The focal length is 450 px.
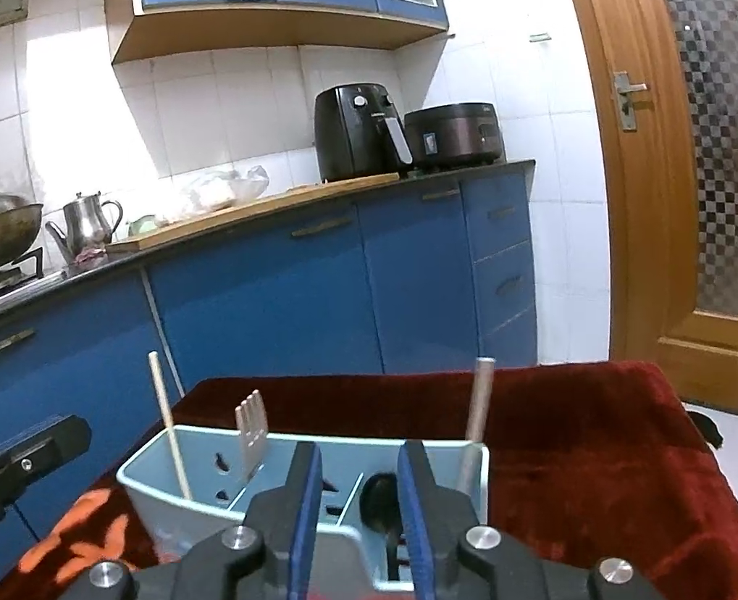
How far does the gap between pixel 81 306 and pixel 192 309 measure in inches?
7.78

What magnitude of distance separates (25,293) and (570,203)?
4.847 ft

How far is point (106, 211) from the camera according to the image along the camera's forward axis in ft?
3.15

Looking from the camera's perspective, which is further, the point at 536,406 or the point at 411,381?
the point at 411,381

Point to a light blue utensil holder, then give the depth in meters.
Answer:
[198,525], 0.180 meters

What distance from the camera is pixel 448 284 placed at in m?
1.19

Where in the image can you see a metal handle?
[479, 411]

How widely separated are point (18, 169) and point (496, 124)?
1.43m

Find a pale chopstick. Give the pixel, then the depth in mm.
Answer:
(167,419), 244 mm

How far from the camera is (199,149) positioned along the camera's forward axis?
1183mm

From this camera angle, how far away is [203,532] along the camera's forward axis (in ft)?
0.59

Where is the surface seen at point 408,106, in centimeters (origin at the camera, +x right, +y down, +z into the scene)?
(16.4, -79.1, 168.4)

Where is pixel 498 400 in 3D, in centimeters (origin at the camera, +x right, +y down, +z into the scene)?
(12.9, 9.7, 41.7)

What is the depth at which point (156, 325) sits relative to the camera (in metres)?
0.69

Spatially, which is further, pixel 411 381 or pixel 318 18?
pixel 318 18

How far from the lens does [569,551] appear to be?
0.23 metres

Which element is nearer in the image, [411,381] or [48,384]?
[411,381]

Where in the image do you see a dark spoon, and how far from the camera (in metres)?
[381,506], 0.208 metres

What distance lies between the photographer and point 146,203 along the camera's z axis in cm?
109.8

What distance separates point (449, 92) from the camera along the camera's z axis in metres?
1.53

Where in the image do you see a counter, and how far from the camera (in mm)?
(283, 201), 809 mm

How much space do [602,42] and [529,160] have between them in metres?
0.49
